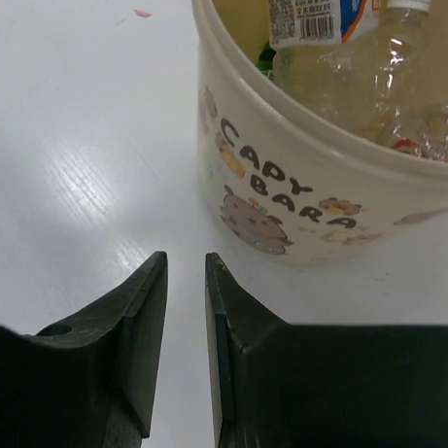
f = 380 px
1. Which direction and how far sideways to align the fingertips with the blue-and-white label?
right: 7.6 cm
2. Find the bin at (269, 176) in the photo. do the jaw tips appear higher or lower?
lower
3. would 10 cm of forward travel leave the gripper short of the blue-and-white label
yes
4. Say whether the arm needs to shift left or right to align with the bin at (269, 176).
right
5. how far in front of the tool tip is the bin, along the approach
roughly 7.9 cm
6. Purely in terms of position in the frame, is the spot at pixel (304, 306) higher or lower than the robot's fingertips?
lower
